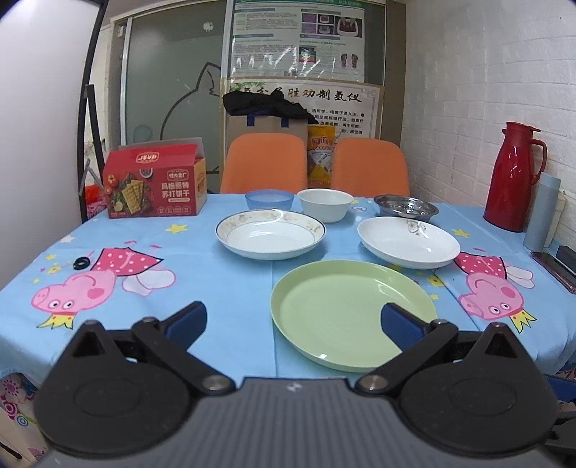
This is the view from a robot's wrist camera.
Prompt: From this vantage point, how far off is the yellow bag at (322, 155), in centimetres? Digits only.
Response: 141.0

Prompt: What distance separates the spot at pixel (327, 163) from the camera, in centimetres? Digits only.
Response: 141.3

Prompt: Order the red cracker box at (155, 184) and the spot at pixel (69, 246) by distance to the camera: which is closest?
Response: spot at pixel (69, 246)

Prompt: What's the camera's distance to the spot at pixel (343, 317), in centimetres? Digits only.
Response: 27.3

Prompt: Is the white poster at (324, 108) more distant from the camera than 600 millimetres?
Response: Yes

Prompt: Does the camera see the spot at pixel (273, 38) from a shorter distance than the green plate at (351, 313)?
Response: No

